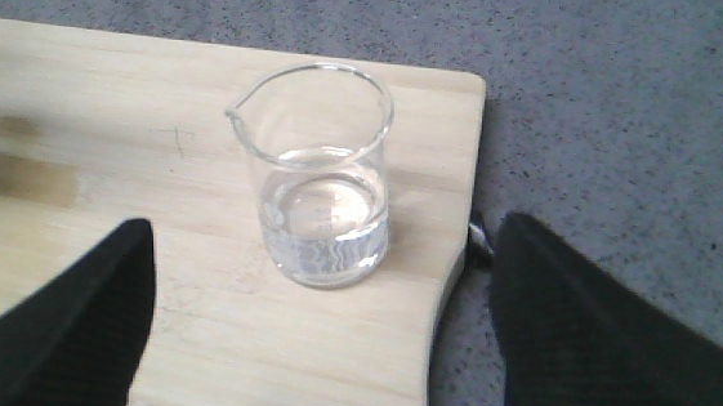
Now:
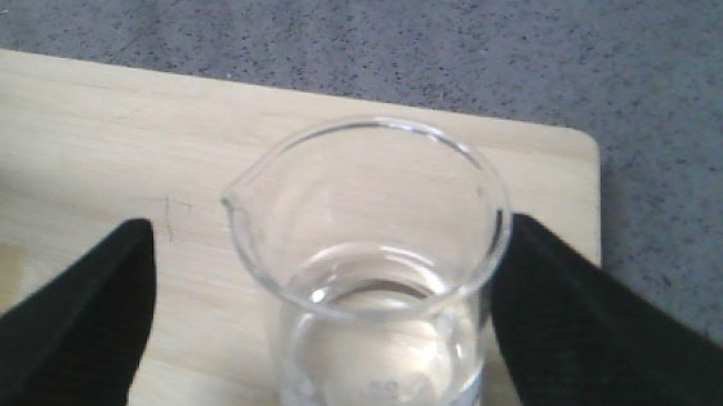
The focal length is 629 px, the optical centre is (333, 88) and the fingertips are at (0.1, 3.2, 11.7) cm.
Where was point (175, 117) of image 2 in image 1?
[176, 73]
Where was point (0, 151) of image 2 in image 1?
[43, 100]
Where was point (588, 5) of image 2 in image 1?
out of view
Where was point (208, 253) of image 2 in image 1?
[209, 164]
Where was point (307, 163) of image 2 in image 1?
[278, 92]
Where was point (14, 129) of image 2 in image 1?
[51, 84]
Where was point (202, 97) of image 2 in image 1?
[195, 56]
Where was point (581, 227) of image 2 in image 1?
[466, 138]
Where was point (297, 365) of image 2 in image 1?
[274, 206]
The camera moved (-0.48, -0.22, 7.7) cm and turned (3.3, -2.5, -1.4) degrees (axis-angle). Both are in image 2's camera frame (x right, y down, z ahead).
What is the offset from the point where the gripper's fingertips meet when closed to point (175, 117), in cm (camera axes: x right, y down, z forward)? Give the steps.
In image 1: (176, 73)
Lens distortion: small
Corrected for the turn = (176, 73) rotated by (-3.3, 2.5, 1.4) degrees = (205, 106)
Shift in x = 205 - 175 = 30 px
Pixels from centre = 205 - 333 = -128 px
Depth = (focal length * move right - pixels from centre * move ahead) / shift = (629 * (-0.48) - (-128) * 7.7) / 30 = (-301.92 - (-985.6)) / 30 = 683.68 / 30 = 22.8 cm
Right of the camera = (x - centre x) * depth / focal length = (175 - 333) * 22.8 / 629 = -5.7 cm
Down from the camera = (y - centre y) * depth / focal length = (117 - 88) * 22.8 / 629 = 1.1 cm
Offset = (right, down, depth) - fingertips = (-5.7, 1.1, 22.8) - (0.1, 3.2, 11.7) = (-5.8, -2.1, 11.1) cm
If I closed now, would that point be between the fingertips? no
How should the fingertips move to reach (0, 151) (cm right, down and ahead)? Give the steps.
In image 1: (43, 100)
Lens distortion: small
Corrected for the turn = (43, 100) rotated by (-3.3, 2.5, 1.4) degrees = (74, 129)
Shift in x = 74 - 0 = 74 px
Pixels from centre = 74 - 333 = -259 px
Depth = (focal length * move right - pixels from centre * move ahead) / shift = (629 * (-0.48) - (-259) * 7.7) / 74 = (-301.92 - (-1994.3)) / 74 = 1692.38 / 74 = 22.9 cm
Right of the camera: about -12.0 cm
Down from the camera: about 2.3 cm
Offset = (right, down, depth) - fingertips = (-12.0, 2.3, 22.9) - (0.1, 3.2, 11.7) = (-12.1, -0.9, 11.2) cm
If I closed now, would that point be between the fingertips? no
